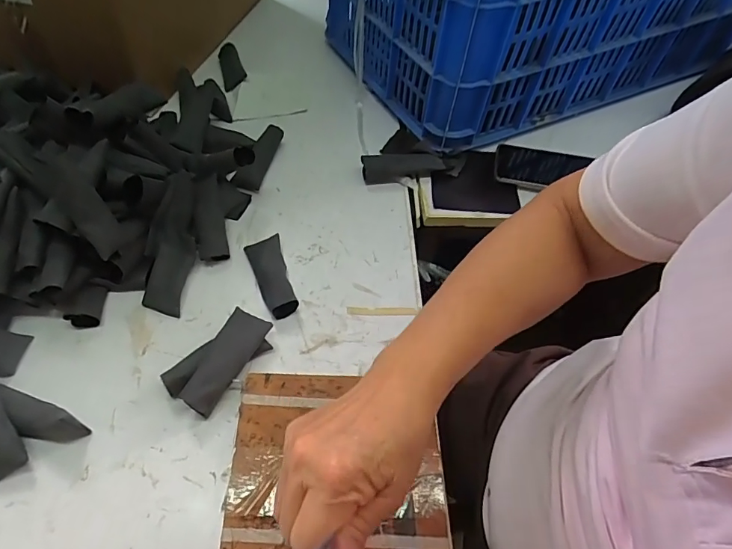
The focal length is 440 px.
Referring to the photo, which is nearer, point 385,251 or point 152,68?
point 385,251

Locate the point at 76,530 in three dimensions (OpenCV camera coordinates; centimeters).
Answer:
(-23.8, 21.0, 33.4)

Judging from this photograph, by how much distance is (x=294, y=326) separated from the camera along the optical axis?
1.504 ft

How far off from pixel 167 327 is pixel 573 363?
0.40 metres

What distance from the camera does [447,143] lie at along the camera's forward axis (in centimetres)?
59.5

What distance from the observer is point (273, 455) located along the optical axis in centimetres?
37.2

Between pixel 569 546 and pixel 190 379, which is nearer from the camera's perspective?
pixel 569 546

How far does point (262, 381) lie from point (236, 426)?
4.6cm

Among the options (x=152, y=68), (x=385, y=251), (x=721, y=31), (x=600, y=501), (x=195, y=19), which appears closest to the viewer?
(x=600, y=501)

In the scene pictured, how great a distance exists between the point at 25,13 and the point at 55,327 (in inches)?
17.27

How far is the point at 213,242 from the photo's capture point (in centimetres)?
49.4

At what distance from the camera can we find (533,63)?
55.5 cm

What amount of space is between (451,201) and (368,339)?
0.22 m

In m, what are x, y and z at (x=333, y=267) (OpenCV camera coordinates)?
(-0.039, -0.008, 0.504)

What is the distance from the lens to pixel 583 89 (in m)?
0.65

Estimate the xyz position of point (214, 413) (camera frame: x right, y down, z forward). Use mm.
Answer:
(-144, 132, 399)

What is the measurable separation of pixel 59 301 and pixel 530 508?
47.0 cm

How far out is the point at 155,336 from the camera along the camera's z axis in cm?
43.8

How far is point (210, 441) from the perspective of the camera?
1.258 ft

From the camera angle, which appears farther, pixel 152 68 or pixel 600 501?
pixel 152 68

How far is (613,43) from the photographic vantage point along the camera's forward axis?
60.4cm

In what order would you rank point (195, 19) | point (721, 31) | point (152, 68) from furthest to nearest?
point (195, 19) > point (721, 31) > point (152, 68)

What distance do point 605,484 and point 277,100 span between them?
0.64 meters
